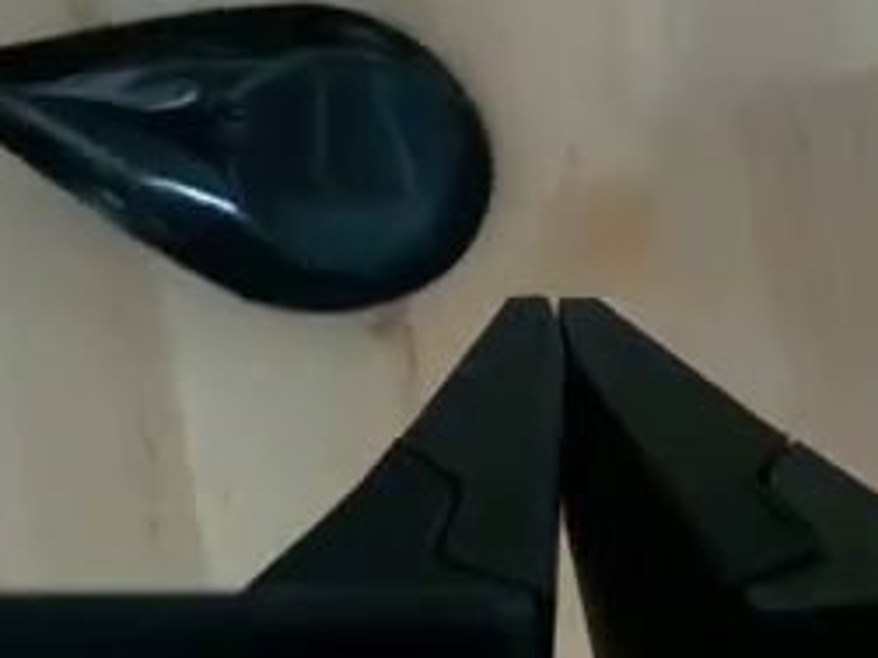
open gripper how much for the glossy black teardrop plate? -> Around 4.1 cm.
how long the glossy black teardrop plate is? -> Around 7.6 cm.
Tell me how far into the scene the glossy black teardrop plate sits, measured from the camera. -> Around 18.2 cm.
